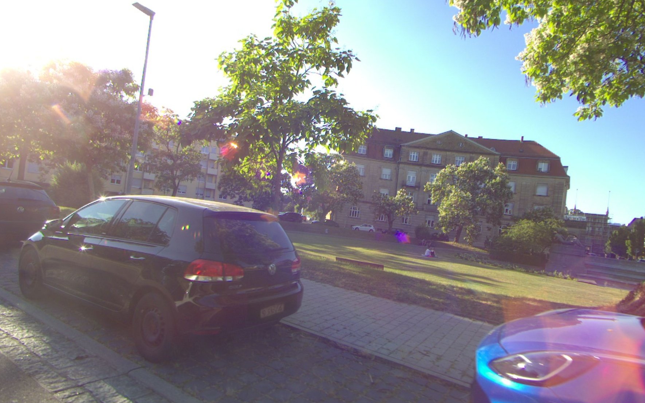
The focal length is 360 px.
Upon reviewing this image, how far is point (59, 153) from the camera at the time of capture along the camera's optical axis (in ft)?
53.1

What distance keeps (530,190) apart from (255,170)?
220ft

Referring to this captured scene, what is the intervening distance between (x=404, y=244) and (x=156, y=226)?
46335 mm

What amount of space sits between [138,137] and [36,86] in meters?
3.25

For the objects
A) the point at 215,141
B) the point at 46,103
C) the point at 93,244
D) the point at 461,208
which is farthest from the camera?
the point at 461,208

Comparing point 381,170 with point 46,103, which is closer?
point 46,103

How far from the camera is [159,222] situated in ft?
11.9

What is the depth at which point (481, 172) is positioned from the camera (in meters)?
51.8

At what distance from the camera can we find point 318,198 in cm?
5234

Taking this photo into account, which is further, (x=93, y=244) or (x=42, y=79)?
(x=42, y=79)

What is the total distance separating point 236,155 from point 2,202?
4650 mm

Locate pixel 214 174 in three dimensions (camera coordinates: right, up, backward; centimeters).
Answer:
(-2103, 509, -7109)

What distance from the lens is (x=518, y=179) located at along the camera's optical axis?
218 ft

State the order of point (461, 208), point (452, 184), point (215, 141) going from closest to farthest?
point (215, 141)
point (461, 208)
point (452, 184)

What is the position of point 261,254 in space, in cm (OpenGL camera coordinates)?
(-60, -51, -356)

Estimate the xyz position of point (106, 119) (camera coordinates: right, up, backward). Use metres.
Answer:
(-8.47, 3.08, -14.53)

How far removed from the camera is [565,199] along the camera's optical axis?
66.8 meters

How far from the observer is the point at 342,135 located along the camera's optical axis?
37.1 feet

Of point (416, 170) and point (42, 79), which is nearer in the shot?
point (42, 79)

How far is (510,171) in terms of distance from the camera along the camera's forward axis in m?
66.9

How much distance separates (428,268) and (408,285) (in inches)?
605

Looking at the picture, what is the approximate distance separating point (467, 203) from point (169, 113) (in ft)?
129

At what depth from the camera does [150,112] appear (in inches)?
643
